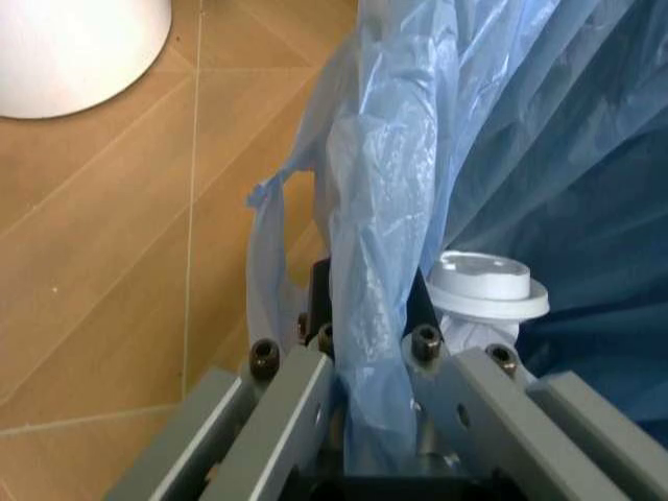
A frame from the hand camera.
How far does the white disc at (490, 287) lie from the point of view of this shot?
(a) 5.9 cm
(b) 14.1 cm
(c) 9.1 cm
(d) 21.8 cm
(d) 21.8 cm
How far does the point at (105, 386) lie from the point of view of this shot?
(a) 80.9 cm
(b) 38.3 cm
(b) 38.3 cm
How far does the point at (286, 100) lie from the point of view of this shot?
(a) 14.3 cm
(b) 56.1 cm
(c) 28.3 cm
(b) 56.1 cm
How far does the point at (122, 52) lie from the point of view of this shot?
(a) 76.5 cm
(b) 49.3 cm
(b) 49.3 cm
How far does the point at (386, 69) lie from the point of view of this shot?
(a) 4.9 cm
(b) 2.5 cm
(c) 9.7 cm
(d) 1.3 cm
(c) 9.7 cm
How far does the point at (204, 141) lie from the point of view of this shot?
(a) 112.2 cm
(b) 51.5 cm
(b) 51.5 cm
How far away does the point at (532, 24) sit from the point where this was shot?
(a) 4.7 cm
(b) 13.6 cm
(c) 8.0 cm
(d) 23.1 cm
(b) 13.6 cm
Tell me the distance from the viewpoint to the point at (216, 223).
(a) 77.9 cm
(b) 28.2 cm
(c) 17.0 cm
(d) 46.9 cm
(d) 46.9 cm
